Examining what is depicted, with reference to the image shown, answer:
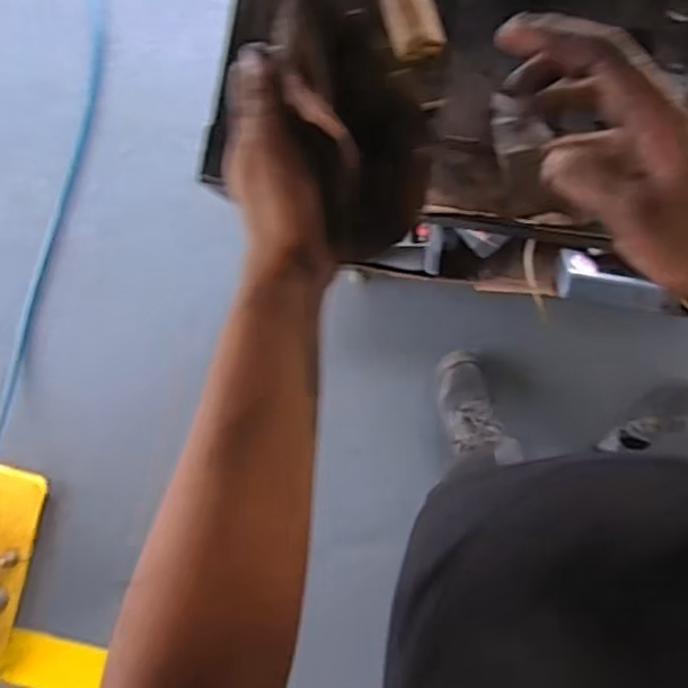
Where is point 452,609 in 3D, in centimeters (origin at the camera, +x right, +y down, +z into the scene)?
(5.9, 13.4, 37.2)

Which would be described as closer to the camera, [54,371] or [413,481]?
[413,481]

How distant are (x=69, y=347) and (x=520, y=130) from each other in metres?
1.19

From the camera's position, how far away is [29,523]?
1467 mm

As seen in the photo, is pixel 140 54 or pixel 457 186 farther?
pixel 140 54

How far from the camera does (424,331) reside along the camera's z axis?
1.32 meters

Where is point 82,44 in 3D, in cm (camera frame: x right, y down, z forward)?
(-52.8, -62.8, 145.1)

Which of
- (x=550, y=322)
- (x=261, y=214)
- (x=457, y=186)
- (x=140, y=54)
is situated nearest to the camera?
(x=261, y=214)

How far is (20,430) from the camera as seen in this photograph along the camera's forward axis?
147.9 centimetres

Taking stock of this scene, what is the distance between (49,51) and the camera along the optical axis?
1.44 meters

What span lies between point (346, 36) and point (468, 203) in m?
0.24

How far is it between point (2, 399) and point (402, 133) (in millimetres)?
1294

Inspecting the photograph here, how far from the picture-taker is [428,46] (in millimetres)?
575

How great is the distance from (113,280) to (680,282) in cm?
140.2

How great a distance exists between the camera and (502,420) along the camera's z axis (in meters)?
1.29

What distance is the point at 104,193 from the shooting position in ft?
4.89

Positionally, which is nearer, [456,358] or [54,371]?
[456,358]

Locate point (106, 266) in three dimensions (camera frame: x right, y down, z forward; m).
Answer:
(-0.487, -0.175, 1.525)

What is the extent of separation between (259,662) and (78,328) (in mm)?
1252

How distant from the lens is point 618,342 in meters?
1.15

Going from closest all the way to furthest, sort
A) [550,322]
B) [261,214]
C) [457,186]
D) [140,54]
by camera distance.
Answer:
[261,214]
[457,186]
[550,322]
[140,54]

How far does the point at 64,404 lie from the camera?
1516 millimetres

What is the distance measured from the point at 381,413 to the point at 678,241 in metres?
1.07
